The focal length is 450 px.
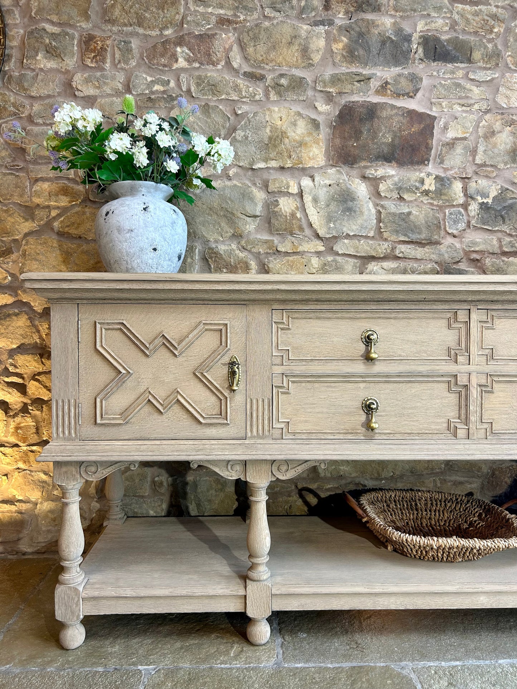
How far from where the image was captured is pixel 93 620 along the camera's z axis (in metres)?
1.64

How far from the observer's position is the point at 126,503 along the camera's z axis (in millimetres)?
2057

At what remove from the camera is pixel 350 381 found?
1.49m

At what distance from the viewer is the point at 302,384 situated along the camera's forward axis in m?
1.48

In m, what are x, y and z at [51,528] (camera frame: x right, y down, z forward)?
(-0.96, 0.85, 2.07)

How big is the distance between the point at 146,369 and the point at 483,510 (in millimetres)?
1511

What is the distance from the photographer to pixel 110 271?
157cm

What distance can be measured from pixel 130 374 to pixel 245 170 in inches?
43.4

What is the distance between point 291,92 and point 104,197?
0.96 metres

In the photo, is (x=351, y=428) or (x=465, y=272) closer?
(x=351, y=428)

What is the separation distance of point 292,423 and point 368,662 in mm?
795

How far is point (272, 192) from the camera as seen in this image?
6.62ft

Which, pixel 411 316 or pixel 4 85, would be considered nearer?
pixel 411 316

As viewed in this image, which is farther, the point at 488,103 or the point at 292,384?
the point at 488,103

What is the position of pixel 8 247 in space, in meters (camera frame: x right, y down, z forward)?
(-1.13, -0.44, 2.02)

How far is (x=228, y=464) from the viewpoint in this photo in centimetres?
149

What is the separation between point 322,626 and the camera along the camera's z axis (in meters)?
1.62

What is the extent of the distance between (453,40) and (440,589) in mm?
2263

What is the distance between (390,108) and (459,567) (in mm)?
1913

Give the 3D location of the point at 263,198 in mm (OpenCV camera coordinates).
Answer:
(23, -659, 2018)

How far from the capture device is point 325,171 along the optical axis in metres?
2.01
